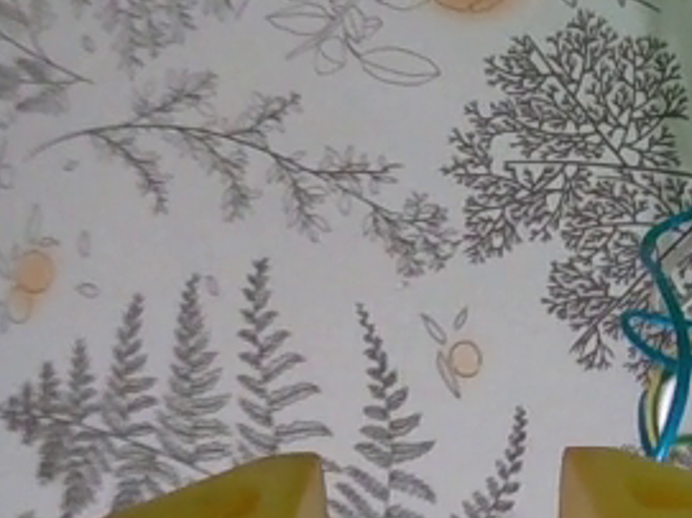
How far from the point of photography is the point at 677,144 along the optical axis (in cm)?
19.6

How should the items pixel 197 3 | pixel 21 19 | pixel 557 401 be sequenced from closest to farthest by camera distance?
pixel 557 401 < pixel 197 3 < pixel 21 19

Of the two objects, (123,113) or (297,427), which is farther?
(123,113)

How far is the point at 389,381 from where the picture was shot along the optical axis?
8.83 inches

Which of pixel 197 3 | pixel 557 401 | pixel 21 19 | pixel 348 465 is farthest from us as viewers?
pixel 21 19

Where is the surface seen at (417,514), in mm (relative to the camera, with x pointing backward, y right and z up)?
(-219, 16, -53)

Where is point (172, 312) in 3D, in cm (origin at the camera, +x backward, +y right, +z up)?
(-25.4, -4.2, -1.3)

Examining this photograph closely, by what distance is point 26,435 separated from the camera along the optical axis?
0.27m

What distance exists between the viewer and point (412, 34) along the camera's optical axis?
22.7 centimetres

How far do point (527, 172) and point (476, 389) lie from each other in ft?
0.15

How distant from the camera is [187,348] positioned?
0.823 feet

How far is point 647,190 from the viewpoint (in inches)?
7.83

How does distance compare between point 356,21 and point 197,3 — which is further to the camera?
point 197,3

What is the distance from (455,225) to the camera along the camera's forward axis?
0.22 metres

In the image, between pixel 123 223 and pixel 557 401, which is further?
pixel 123 223

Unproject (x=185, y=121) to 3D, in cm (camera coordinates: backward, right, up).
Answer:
(-25.7, -4.1, 3.5)

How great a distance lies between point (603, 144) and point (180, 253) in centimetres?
10.9

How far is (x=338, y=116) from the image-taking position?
0.23 meters

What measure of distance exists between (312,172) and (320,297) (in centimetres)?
2.9

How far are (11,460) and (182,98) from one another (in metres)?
0.10

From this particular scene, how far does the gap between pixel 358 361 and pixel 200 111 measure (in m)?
0.08

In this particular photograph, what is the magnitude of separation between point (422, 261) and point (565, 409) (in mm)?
44

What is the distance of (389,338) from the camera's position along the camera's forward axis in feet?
0.74
